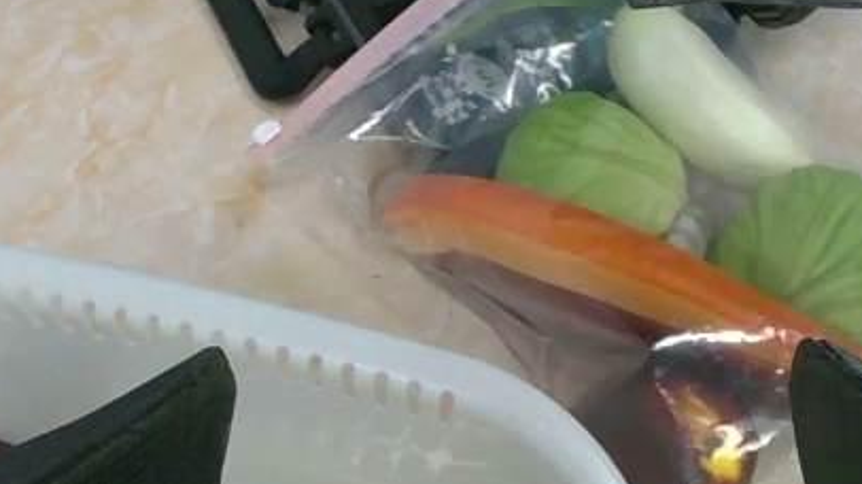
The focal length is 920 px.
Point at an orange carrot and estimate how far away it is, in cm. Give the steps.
Location: (480, 217)
Edge pixels: (393, 197), (833, 334)
Size in the image = sqrt((833 - 393)^2 + (334 - 197)^2) = 461 px
Real size ≈ 21.8 cm
Distance from the camera = focal length * real size / size in the image = 920 * 21.8 / 461 = 43.5 cm
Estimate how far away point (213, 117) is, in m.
0.545
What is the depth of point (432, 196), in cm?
44.3
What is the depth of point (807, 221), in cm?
42.1
